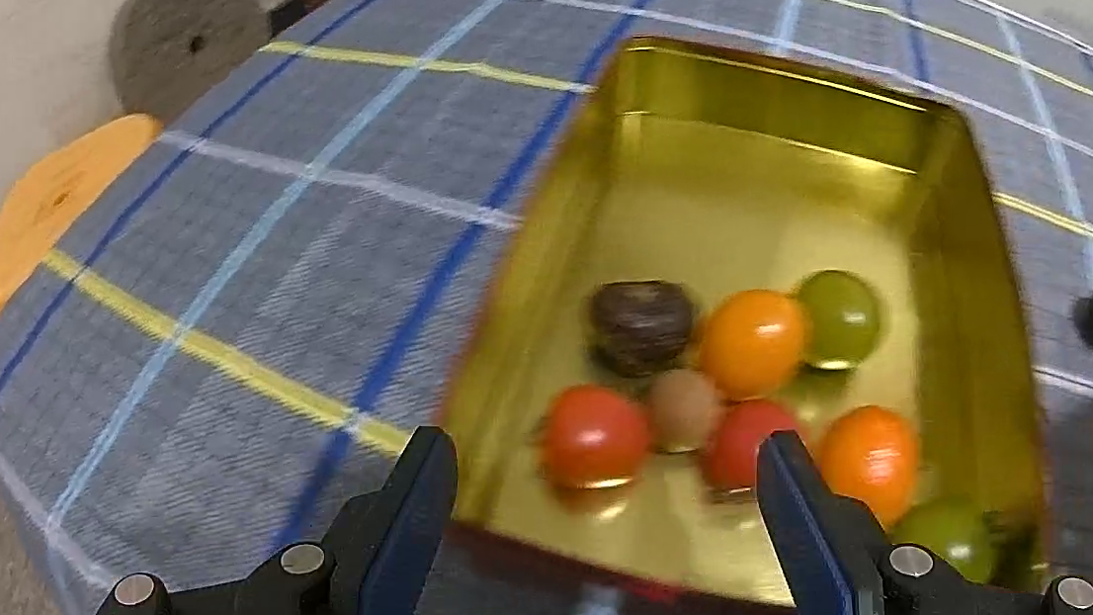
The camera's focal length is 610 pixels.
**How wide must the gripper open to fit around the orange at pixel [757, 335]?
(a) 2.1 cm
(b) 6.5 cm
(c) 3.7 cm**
(c)

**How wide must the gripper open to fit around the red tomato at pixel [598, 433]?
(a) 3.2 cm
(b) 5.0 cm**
(a)

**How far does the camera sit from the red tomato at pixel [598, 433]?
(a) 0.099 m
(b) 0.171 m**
(b)

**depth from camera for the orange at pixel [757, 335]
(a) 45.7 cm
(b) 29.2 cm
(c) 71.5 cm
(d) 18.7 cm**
(d)

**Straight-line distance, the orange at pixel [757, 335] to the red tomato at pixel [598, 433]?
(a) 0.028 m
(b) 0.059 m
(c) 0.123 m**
(b)

